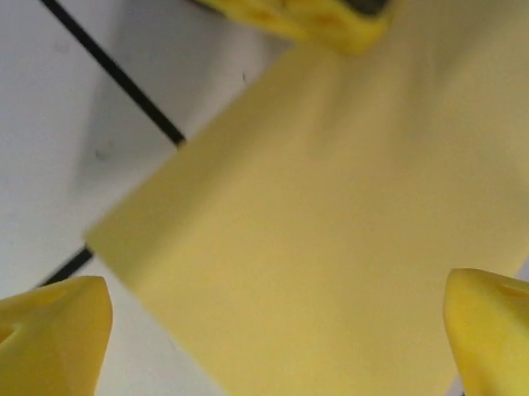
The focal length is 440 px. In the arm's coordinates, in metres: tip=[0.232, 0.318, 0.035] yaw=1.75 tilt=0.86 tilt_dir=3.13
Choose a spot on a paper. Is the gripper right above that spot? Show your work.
Paper: pixel (387, 198)
Spot straight below the gripper: (254, 299)
Error right in the image: about 0.042 m
Error up in the image: about 0.028 m
Image right, in the arm's axes = (cos(yaw), sin(yaw)) = (cos(1.75), sin(1.75)) = (-0.178, 0.984)
Image up, in the arm's axes = (-sin(yaw), cos(yaw)) = (-0.984, -0.178)
Move = error right * image right + error up * image up = 0.042 * (-0.178, 0.984) + 0.028 * (-0.984, -0.178) = (-0.035, 0.036) m
Goal = tip + move = (0.232, 0.318) + (-0.035, 0.036) = (0.197, 0.354) m
Distance to move = sqrt((-0.035)^2 + 0.036^2) = 0.050 m
Lined up (within 0.02 m)? 0.050 >= 0.02, so no
